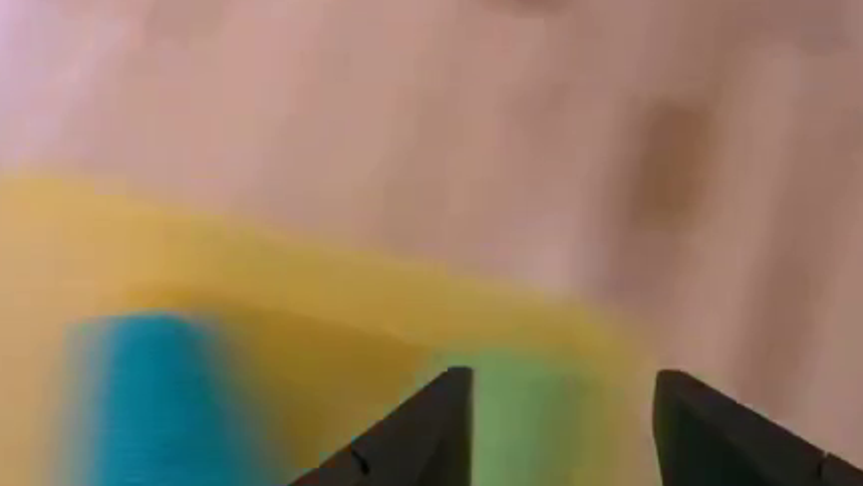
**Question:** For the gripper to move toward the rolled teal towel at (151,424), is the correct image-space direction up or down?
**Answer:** down

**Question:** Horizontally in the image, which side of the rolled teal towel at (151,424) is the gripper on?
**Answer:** right

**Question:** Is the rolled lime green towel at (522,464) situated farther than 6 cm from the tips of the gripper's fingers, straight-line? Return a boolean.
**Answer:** true

